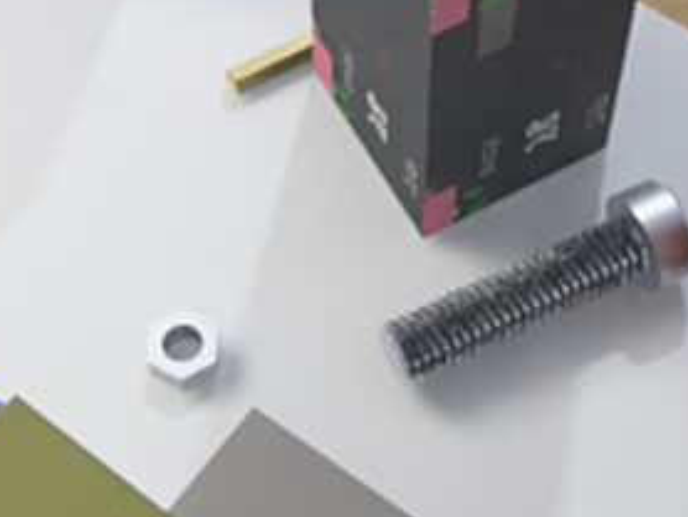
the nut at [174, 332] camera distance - 55 centimetres
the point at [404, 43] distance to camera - 50 centimetres
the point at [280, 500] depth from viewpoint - 53 centimetres
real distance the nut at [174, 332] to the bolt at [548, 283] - 11 centimetres
